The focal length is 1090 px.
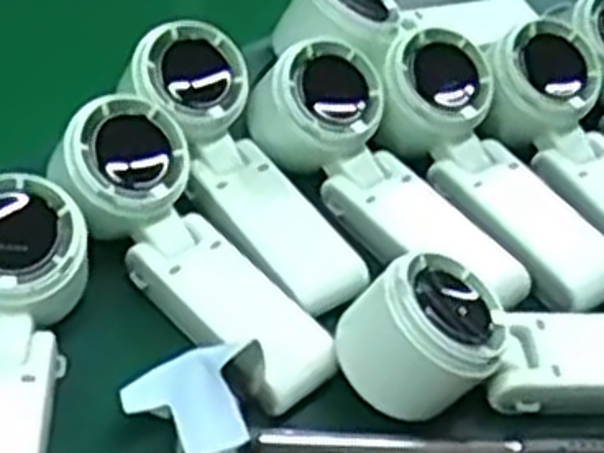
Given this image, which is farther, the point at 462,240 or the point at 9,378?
the point at 462,240

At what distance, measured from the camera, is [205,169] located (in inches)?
20.79

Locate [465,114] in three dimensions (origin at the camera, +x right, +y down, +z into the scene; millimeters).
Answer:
(81, -56, 552)

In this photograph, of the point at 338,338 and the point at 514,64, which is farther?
the point at 514,64

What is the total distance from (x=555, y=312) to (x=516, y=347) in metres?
0.030

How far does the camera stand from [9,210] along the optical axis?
44.9 centimetres

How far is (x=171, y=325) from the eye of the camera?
489mm

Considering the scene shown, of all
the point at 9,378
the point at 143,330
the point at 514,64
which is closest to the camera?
the point at 9,378

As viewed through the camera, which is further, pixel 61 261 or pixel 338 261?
pixel 338 261

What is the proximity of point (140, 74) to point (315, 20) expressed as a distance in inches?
4.07

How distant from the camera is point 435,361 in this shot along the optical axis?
436 mm

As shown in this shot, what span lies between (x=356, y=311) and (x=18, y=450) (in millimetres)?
148

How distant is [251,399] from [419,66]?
0.673ft

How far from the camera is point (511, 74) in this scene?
1.817ft

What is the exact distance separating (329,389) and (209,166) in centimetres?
12.9

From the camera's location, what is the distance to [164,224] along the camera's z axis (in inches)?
19.67

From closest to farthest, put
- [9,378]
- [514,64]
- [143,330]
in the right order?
[9,378]
[143,330]
[514,64]

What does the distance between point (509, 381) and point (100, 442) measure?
0.173 meters

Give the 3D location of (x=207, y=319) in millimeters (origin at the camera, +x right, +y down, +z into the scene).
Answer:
(-41, 40, 474)

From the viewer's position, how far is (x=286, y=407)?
457mm

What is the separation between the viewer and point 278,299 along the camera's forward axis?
18.99 inches

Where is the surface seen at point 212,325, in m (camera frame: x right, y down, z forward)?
(-0.039, 0.043, 0.473)

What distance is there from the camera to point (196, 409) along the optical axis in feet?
1.418
